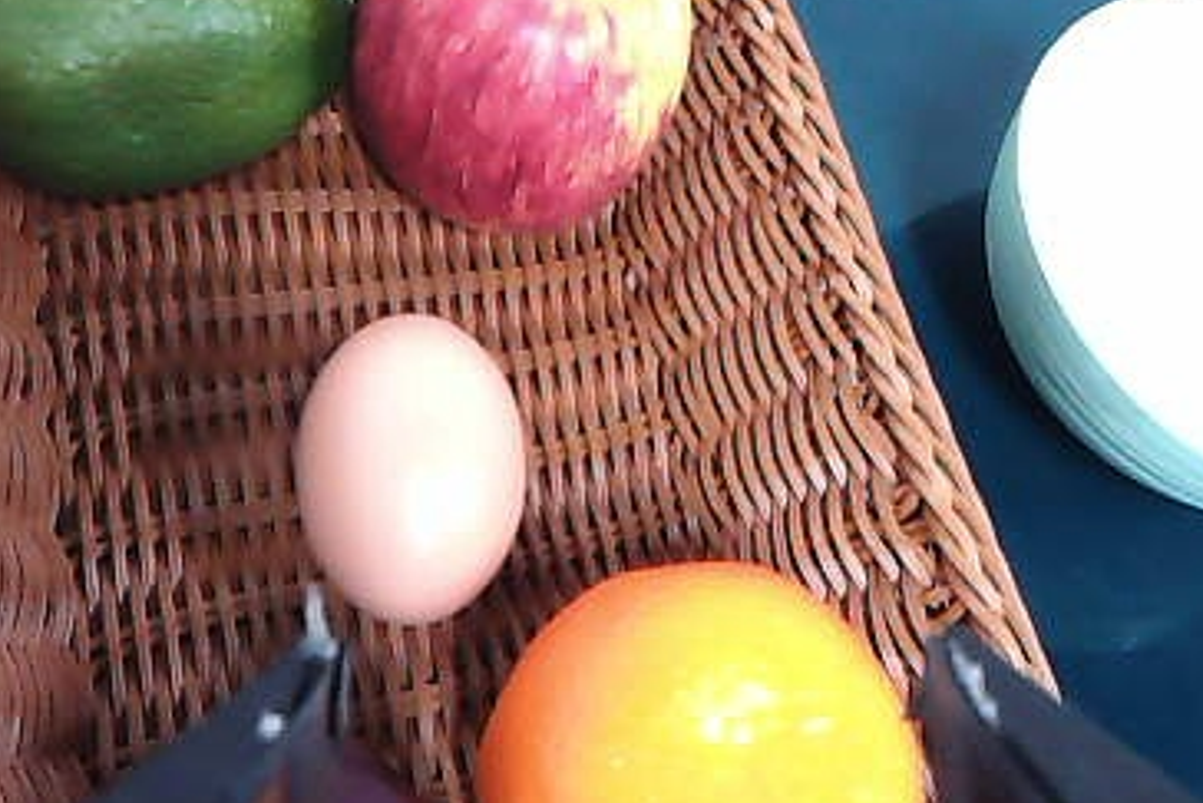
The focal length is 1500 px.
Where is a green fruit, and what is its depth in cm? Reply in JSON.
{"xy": [133, 41], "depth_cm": 28.7}
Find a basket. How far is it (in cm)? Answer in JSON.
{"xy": [54, 388], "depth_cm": 30.5}
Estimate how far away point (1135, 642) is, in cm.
36.0
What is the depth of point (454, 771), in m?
0.295
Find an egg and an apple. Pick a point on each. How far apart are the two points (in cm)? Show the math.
Egg: pixel (414, 444), depth ~ 27.8 cm
Apple: pixel (523, 4), depth ~ 29.3 cm
Offset across the image ~ 8.7 cm
Depth offset = 29.3 - 27.8 = 1.5 cm
Total distance = sqrt(offset across the image**2 + depth offset**2) = sqrt(8.7**2 + 1.5**2) = 8.8 cm
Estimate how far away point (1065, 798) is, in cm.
9.6
